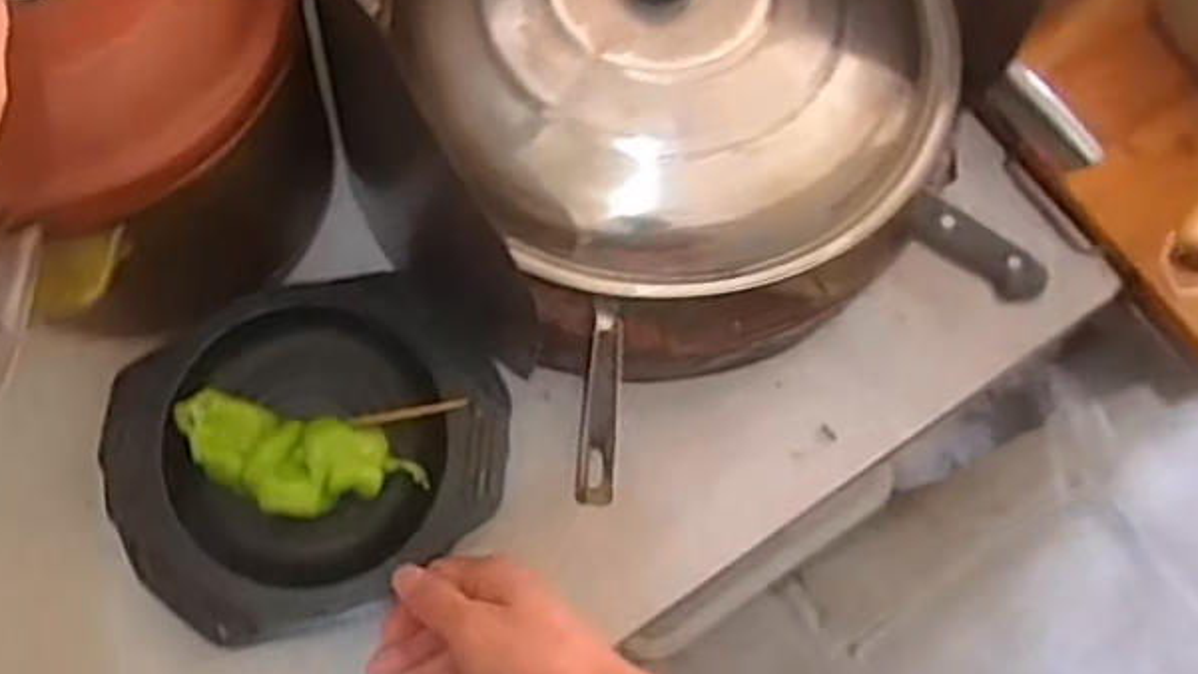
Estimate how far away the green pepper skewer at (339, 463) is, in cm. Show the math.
Edges: (181, 402), (459, 411)
Physical size ≈ 15.3 cm
Apparent size = √((459 − 181)² + (411 − 402)²) = 278 px
Focal length ≈ 1140 px
Distance = focal length × physical size / apparent size = 1140 × 15.3 / 278 = 62.7 cm
